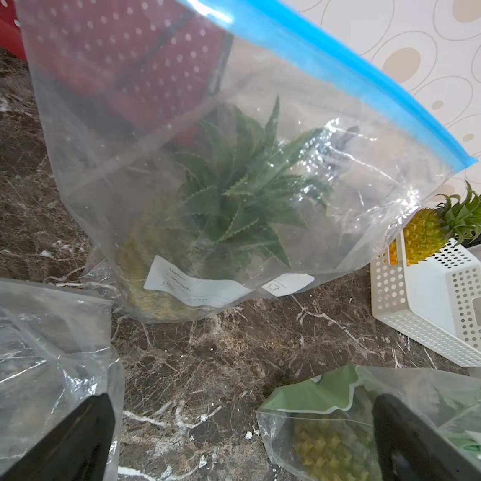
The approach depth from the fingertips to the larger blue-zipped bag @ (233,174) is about 0.068 meters.
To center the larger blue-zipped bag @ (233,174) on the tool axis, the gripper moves 0.003 meters left and 0.059 meters up.
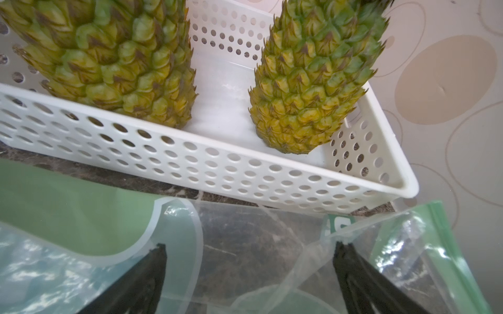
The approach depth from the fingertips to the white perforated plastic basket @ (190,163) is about 0.052 meters.
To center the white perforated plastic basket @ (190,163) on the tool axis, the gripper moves 0.046 meters left and 0.025 meters up.
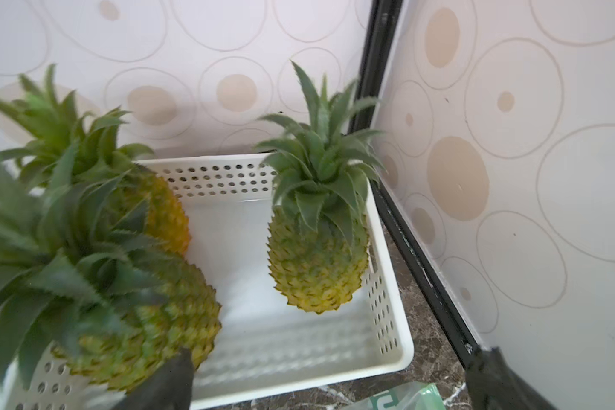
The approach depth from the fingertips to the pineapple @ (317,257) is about 0.137 meters.
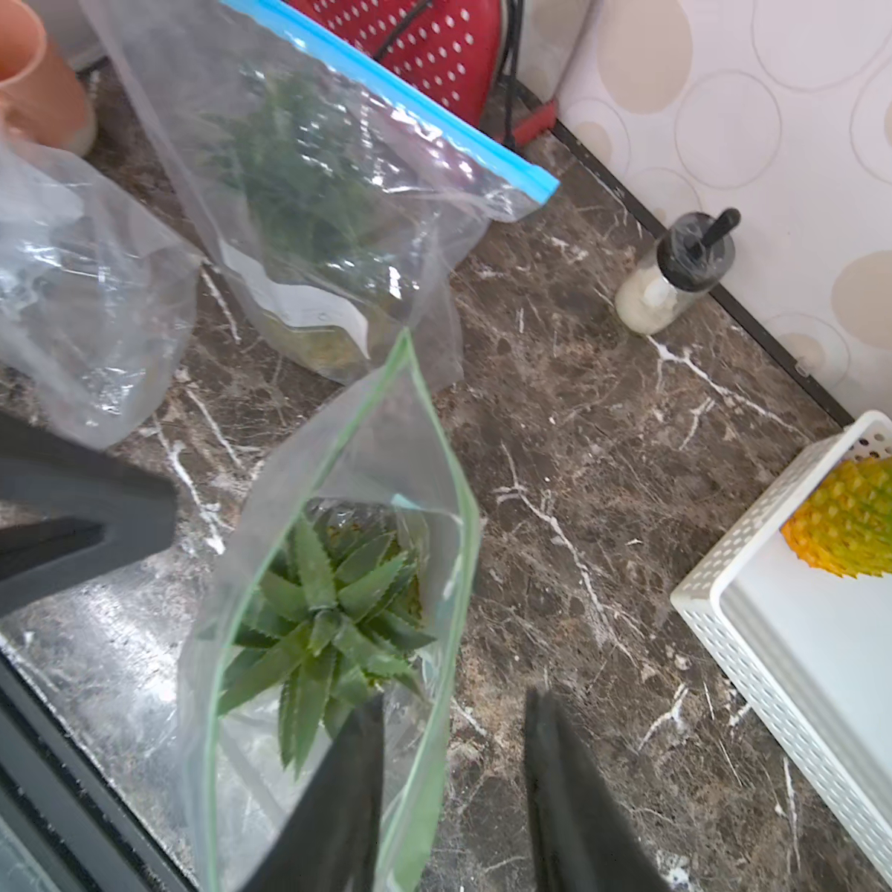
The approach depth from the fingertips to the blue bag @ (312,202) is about 0.211 meters.
